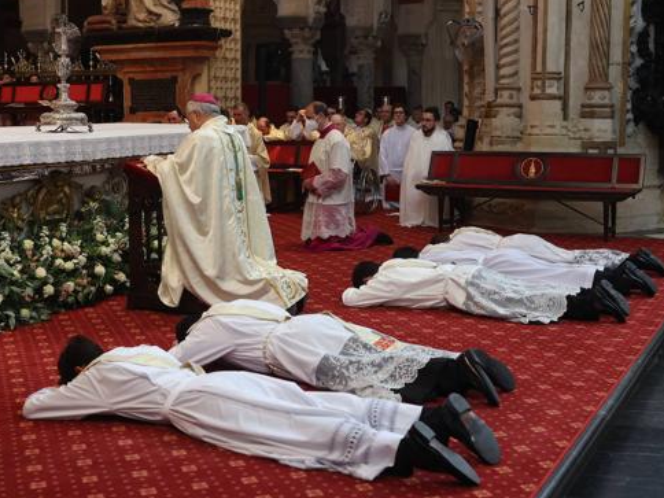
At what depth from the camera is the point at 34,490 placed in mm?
3911

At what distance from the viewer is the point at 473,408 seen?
4.96 meters

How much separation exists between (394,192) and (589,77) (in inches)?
134

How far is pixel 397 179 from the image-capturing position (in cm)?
1412

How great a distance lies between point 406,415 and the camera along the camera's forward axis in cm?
423

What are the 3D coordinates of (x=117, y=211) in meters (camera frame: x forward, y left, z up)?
(8.08, 1.57, 0.27)

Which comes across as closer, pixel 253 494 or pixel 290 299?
pixel 253 494

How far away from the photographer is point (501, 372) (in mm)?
5052

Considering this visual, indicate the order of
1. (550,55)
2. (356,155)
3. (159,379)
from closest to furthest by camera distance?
(159,379) → (550,55) → (356,155)

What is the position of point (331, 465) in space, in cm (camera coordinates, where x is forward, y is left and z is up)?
(409, 0, -80)

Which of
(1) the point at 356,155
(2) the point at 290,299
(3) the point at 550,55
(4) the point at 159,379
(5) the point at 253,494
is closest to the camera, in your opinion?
(5) the point at 253,494

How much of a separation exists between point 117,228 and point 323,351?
11.1 feet

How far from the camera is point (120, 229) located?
798 cm

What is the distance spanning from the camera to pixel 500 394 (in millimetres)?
5165

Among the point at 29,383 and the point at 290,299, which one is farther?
the point at 290,299

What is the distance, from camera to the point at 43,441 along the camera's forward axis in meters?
4.46

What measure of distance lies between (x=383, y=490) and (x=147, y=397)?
3.84ft

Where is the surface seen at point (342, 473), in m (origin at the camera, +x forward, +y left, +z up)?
(4.06, -0.04, -0.82)

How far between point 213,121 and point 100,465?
10.6 feet

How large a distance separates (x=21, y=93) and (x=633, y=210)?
941cm

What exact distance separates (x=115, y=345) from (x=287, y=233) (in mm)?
5425

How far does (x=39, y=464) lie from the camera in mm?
4177

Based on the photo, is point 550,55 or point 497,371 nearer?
point 497,371
